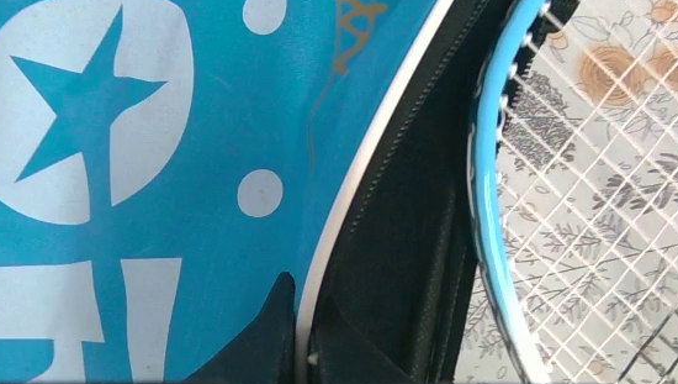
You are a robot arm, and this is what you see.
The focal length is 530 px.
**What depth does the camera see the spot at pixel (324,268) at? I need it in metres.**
0.106 m

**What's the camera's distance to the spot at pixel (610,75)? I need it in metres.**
0.337 m

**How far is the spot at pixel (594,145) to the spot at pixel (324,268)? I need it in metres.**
0.275 m

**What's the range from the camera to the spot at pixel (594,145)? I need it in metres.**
0.328 m

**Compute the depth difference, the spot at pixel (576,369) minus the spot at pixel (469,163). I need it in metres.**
0.164 m

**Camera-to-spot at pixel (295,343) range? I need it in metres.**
0.098 m

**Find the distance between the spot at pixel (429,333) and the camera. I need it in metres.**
0.138 m

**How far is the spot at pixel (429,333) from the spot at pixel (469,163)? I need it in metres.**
0.045 m

